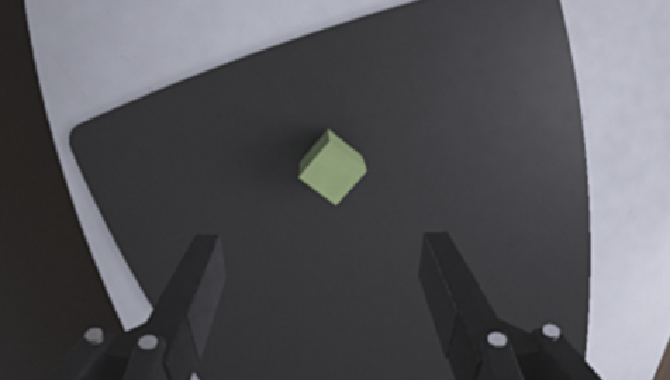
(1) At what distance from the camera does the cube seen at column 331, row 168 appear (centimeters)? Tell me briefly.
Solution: Its depth is about 21.8 centimeters.
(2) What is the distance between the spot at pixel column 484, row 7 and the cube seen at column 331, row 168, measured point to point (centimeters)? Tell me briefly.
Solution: 12.6 centimeters or so.
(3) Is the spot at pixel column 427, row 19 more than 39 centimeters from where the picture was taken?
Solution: No
